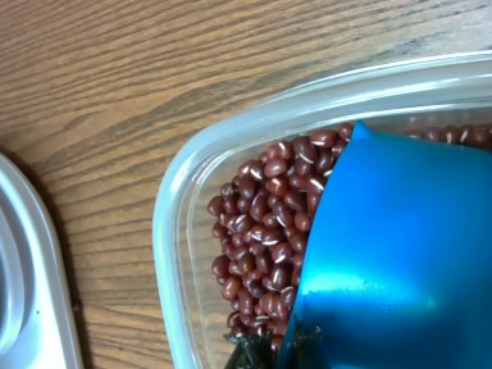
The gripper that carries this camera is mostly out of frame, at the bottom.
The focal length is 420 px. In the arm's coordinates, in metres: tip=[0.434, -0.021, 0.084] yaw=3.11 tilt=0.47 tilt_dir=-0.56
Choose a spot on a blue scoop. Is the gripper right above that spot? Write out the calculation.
Blue scoop: pixel (413, 290)
Spot straight below the gripper: (378, 245)
Gap right in the image ≈ 0.025 m
Gap up in the image ≈ 0.014 m (as if seen from straight overhead; perspective puts the point's pixel below the landing spot)
Image right, in the arm's axes = (cos(yaw), sin(yaw)) = (cos(3.11), sin(3.11)) = (-1.000, 0.032)
Image up, in the arm's axes = (-sin(yaw), cos(yaw)) = (-0.032, -1.000)
Move = gap right · image right + gap up · image up = 0.025 · (-1.000, 0.032) + 0.014 · (-0.032, -1.000) = (-0.025, -0.013) m
Target = tip + move = (0.434, -0.021) + (-0.025, -0.013) = (0.409, -0.034) m
Distance to move = √((-0.025)² + (-0.013)²) = 0.028 m
Lined up (within 0.02 m)? 0.028 ≥ 0.02, so no
